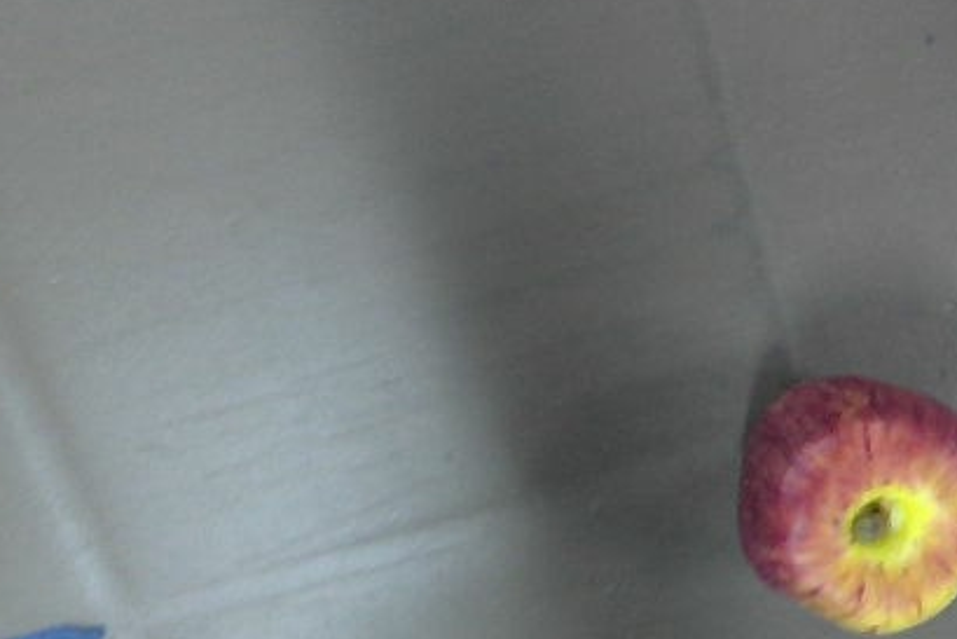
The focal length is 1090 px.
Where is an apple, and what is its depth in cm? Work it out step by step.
Position in the image: (859, 502)
Edge pixels: (843, 625), (876, 382)
Size in the image = √((876 − 843)² + (625 − 382)²) = 245 px
Physical size ≈ 6.5 cm
Depth = focal length × physical size ÷ size in the image = 1090 × 6.5 ÷ 245 = 28.9 cm
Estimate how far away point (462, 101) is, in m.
0.32
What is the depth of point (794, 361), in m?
0.34
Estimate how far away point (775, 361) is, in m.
0.34
